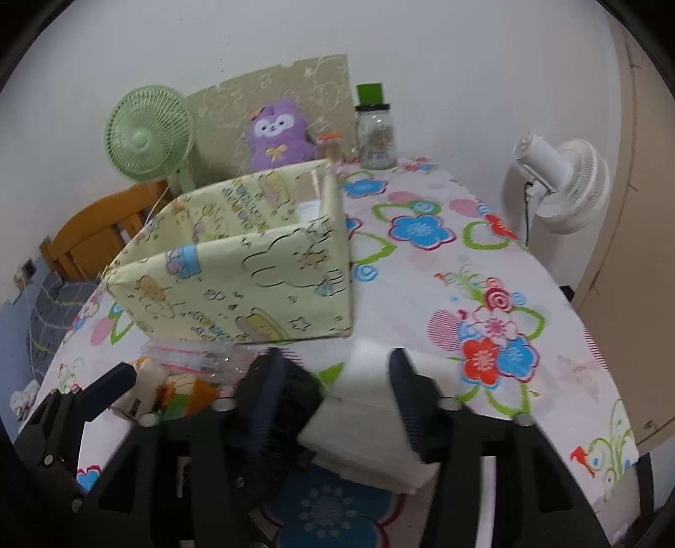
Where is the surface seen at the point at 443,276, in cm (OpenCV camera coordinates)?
(10.1, -1.2, 22.8)

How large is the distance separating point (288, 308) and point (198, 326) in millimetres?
79

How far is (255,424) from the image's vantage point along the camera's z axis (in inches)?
2.82

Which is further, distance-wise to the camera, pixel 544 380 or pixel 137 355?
pixel 137 355

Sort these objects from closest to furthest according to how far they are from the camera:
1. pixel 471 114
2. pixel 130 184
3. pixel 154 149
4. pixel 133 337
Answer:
1. pixel 133 337
2. pixel 154 149
3. pixel 471 114
4. pixel 130 184

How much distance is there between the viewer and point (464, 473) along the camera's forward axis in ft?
0.15

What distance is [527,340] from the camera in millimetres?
160

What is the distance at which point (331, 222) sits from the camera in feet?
0.45

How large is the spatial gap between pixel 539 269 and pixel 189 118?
594 millimetres

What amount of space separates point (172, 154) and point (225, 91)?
239 millimetres

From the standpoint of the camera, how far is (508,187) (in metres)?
0.63

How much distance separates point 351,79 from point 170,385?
66.0 centimetres

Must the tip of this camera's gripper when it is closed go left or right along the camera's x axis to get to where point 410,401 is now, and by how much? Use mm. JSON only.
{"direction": "right", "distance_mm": 24}

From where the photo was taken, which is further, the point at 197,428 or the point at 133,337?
the point at 133,337

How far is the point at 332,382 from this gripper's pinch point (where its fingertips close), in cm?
4.8

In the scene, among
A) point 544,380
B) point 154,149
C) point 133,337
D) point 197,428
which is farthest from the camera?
point 154,149

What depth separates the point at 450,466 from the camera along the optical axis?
0.05 meters

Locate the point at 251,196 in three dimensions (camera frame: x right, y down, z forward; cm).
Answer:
(-9.1, -10.1, 26.0)

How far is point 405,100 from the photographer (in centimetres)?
49.2

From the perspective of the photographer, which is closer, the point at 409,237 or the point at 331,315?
the point at 331,315

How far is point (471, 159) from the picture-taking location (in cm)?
58.4

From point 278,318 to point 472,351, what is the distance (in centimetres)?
14.1

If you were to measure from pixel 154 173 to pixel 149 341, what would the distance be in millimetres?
397

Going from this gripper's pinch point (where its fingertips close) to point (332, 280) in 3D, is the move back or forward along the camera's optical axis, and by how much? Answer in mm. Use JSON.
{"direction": "forward", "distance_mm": 26}

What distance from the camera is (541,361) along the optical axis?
14.3cm

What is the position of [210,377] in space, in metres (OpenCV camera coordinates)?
(-0.090, 0.064, 0.164)

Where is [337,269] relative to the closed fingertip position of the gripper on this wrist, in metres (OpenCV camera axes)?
(0.000, -0.048, 0.023)
